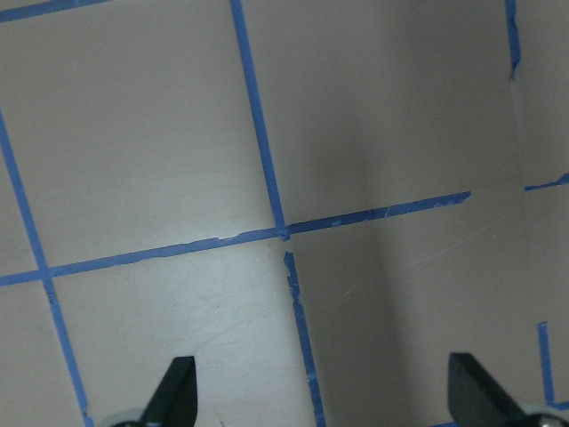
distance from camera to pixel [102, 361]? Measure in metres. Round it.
0.42 metres.
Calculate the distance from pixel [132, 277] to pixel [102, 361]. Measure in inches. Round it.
approx 4 inches
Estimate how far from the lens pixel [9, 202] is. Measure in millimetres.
Its depth is about 398 millimetres.
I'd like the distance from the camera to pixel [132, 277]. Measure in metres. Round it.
Looks like 0.41 metres.
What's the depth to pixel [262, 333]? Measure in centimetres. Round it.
Close to 42 centimetres.
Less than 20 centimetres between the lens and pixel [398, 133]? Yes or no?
No
